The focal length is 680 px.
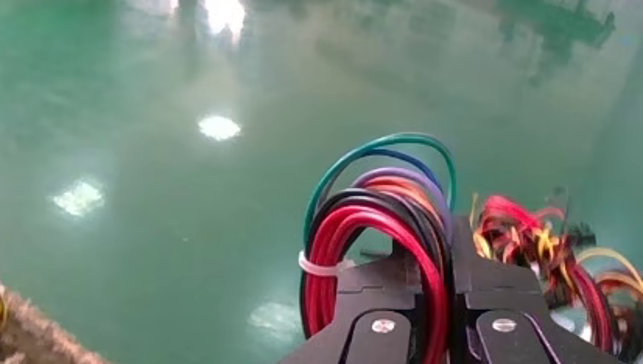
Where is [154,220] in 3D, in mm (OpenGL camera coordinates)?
(-481, -115, -2038)

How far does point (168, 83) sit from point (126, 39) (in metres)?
0.432

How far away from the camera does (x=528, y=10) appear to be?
4760mm

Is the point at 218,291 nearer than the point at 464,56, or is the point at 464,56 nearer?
the point at 218,291

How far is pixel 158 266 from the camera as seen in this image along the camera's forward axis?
1866 mm

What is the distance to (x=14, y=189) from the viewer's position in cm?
206.4

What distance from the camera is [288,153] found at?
98.06 inches

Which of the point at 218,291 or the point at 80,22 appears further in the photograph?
the point at 80,22

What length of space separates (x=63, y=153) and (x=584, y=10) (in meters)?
4.178

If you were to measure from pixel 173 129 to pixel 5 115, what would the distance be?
1.771 ft

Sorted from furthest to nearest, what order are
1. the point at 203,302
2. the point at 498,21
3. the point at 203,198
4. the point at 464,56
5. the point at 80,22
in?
1. the point at 498,21
2. the point at 464,56
3. the point at 80,22
4. the point at 203,198
5. the point at 203,302

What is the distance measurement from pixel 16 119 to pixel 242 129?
0.750m

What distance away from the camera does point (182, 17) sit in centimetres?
340.3

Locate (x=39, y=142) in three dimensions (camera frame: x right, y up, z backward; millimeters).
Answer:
(-900, 123, -2290)

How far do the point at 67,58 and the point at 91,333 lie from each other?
151.6 cm

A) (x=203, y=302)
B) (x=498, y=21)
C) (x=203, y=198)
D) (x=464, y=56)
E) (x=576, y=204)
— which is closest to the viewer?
(x=203, y=302)

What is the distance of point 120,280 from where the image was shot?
1808mm

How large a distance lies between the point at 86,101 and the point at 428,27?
220.1cm

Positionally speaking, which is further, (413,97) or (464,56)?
(464,56)

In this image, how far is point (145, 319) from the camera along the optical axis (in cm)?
170.0

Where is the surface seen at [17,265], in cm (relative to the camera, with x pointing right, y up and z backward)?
(-77.3, -21.7, -180.5)

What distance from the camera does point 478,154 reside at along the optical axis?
9.352 ft

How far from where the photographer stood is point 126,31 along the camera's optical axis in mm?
3139
